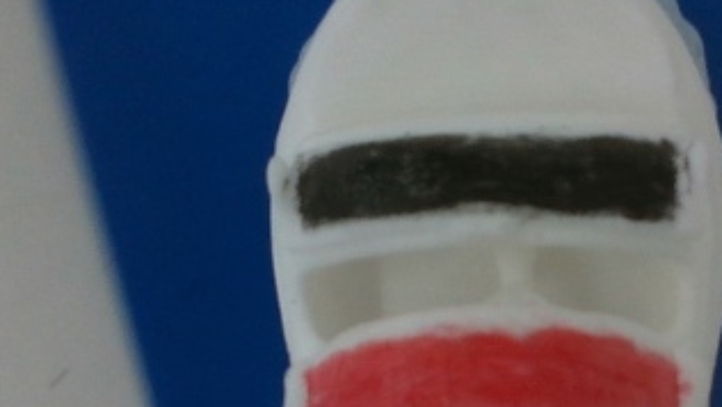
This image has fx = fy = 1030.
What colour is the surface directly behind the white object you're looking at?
Dark blue

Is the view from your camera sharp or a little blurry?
A little blurry

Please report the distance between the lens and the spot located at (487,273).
Measured from the camera, the spot located at (487,273) is 11 centimetres away.

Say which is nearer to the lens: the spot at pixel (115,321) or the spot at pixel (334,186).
Between the spot at pixel (115,321) and the spot at pixel (334,186), the lens is nearest to the spot at pixel (334,186).

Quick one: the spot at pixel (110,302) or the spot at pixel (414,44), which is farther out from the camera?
Checking the spot at pixel (414,44) against the spot at pixel (110,302), the farther from the camera turns out to be the spot at pixel (110,302).

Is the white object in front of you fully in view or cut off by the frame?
Cut off by the frame

